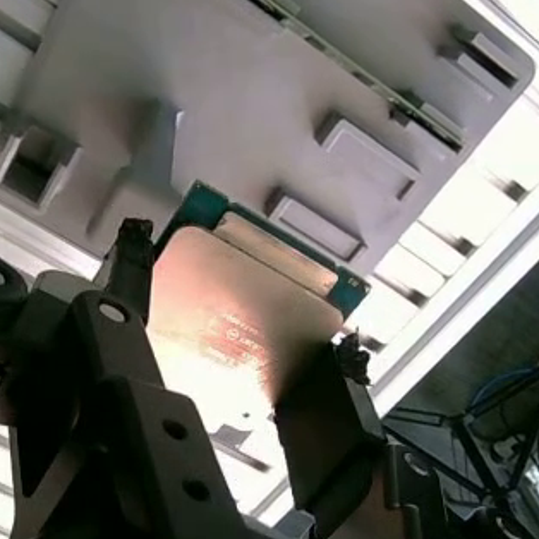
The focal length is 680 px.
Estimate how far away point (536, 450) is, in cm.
139.3
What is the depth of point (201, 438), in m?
0.087
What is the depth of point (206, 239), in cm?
13.5
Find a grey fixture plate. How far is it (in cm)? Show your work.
Pixel: (157, 35)
Endpoints: (18, 116), (498, 116)
Size in pixels = 498 - 18 = 480 px
Actual size ≈ 24.9 cm
Distance = focal length × actual size / size in pixels = 680 × 24.9 / 480 = 35.3 cm
